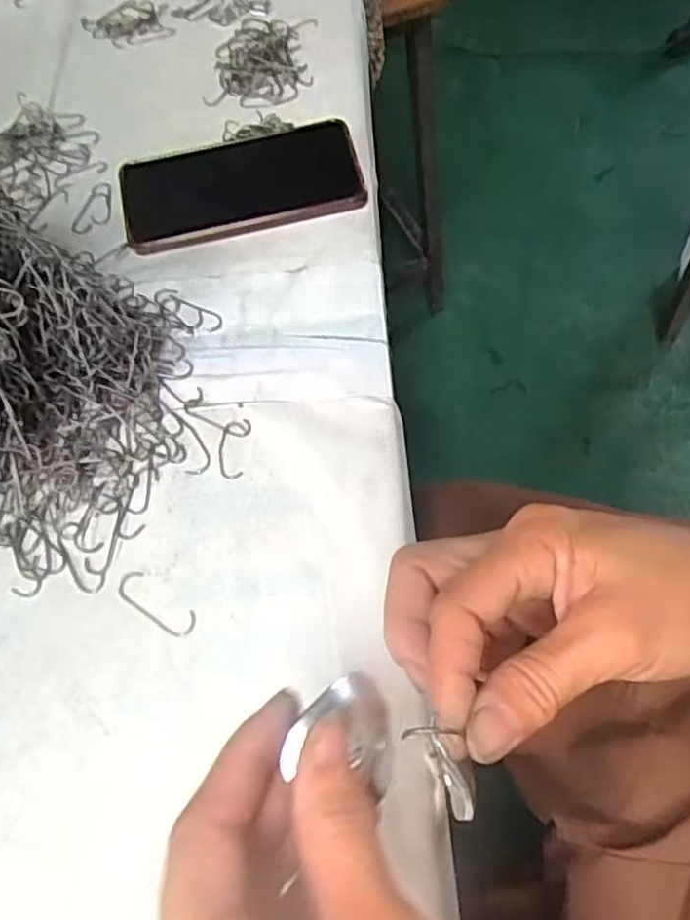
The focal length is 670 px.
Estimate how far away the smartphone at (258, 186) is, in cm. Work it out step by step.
Opposite edges: (123, 212), (359, 161)
Actual size across the view ≈ 17.0 cm
Size in pixels = √((359 − 123)² + (212 − 161)²) = 241 px
Distance from the camera = focal length × actual size ÷ size in pixels = 670 × 17.0 ÷ 241 = 47.3 cm
